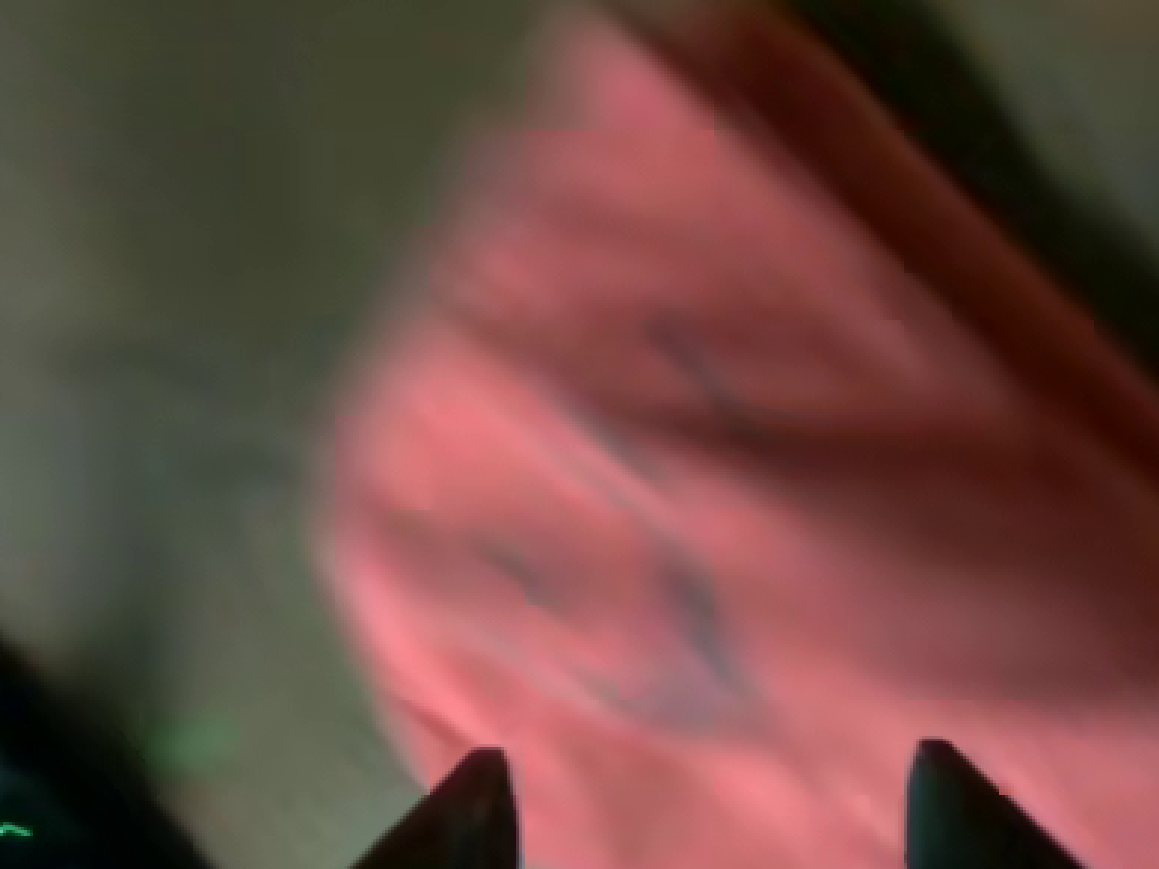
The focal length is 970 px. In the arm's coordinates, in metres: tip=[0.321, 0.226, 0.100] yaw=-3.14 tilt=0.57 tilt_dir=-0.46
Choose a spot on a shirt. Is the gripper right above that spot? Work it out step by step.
Shirt: pixel (952, 624)
Going straight down, the gripper lands at: (992, 560)
Offset right in the picture ~ -0.007 m
Offset up in the picture ~ -0.014 m
Picture right, in the arm's axes = (cos(yaw), sin(yaw)) = (cos(-3.14), sin(-3.14)) = (-1.000, -0.002)
Picture up, in the arm's axes = (-sin(yaw), cos(yaw)) = (0.002, -1.000)
Move = offset right * picture right + offset up * picture up = -0.007 * (-1.000, -0.002) + (-0.014) * (0.002, -1.000) = (0.007, 0.014) m
New position = tip + move = (0.321, 0.226) + (0.007, 0.014) = (0.328, 0.240) m
Distance to move = sqrt(0.007**2 + 0.014**2) = 0.016 m
Lined up (within 0.02 m)? 0.016 < 0.02, so yes
